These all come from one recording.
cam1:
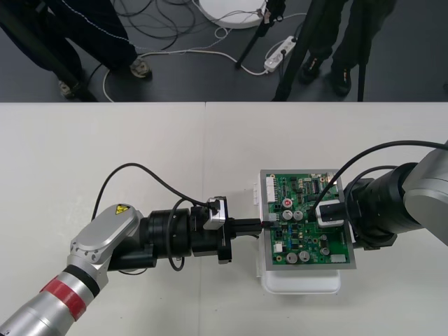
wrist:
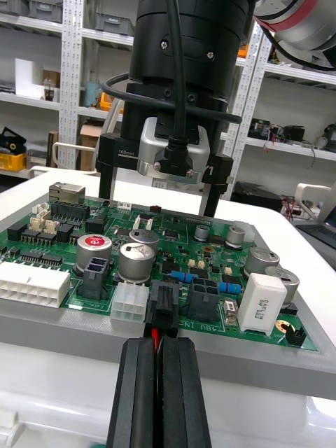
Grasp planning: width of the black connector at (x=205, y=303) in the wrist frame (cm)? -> 1.4 cm.
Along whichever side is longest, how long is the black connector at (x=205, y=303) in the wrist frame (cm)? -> 1.9 cm.
